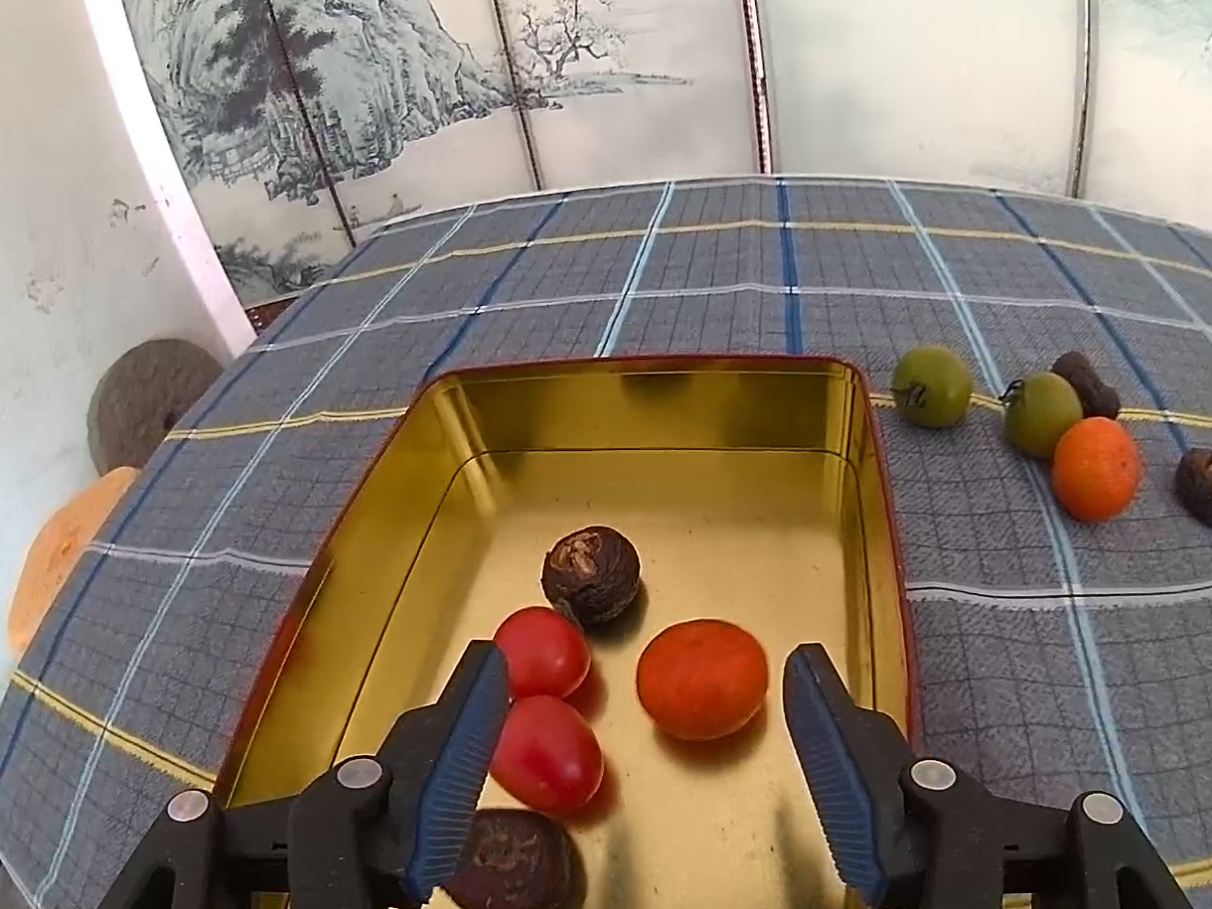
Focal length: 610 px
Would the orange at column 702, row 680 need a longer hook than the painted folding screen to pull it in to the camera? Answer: no
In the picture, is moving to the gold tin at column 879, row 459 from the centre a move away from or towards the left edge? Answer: away from
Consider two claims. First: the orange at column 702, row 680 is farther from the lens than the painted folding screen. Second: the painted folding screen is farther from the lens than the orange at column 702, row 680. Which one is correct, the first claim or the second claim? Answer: the second claim
